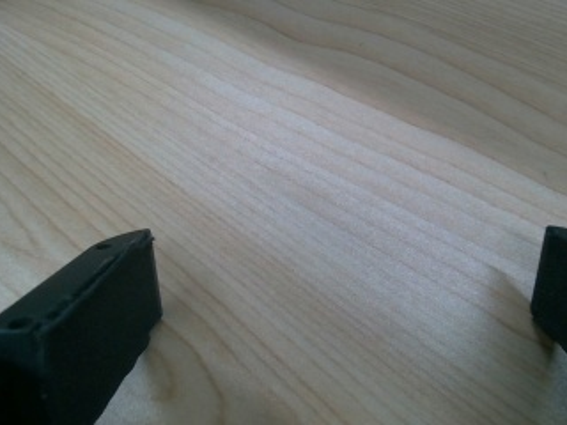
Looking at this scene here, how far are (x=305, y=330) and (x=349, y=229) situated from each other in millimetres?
29

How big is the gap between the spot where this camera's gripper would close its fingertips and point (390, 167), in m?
0.03

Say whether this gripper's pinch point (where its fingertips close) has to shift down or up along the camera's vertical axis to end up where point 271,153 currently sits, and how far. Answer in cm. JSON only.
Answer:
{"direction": "up", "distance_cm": 2.4}

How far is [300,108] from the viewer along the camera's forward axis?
0.12 m

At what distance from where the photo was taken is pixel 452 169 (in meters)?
0.11

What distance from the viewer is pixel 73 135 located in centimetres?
12.4

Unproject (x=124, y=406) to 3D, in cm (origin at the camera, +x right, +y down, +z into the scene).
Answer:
(-3.5, 4.3, 8.7)

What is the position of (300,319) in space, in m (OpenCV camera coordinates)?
(0.004, 0.026, 0.093)

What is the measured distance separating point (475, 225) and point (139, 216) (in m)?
0.09

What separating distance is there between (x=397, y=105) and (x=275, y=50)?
4.8cm

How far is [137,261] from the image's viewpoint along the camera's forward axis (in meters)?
0.07

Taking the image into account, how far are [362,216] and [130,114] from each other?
0.264 feet

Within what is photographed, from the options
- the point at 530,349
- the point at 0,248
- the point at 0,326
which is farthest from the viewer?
the point at 0,248

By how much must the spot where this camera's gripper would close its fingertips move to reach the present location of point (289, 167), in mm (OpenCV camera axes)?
(-15, -20, 2)

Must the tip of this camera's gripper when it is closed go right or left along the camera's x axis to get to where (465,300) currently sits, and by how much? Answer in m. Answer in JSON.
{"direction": "right", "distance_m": 0.028}

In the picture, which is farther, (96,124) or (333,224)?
(96,124)

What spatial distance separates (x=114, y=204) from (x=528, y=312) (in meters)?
0.11

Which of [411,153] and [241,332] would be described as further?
[411,153]

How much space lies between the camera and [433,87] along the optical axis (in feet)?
0.41

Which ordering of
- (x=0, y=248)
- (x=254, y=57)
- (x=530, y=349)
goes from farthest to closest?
(x=254, y=57) → (x=0, y=248) → (x=530, y=349)

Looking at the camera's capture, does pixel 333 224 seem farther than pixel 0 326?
Yes

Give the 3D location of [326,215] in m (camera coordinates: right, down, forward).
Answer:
(0.012, 0.001, 0.106)

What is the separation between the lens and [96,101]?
5.10 inches

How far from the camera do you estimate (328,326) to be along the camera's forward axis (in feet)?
0.30

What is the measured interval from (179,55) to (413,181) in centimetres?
9.1

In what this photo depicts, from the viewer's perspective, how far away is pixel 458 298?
0.305ft

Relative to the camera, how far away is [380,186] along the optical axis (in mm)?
109
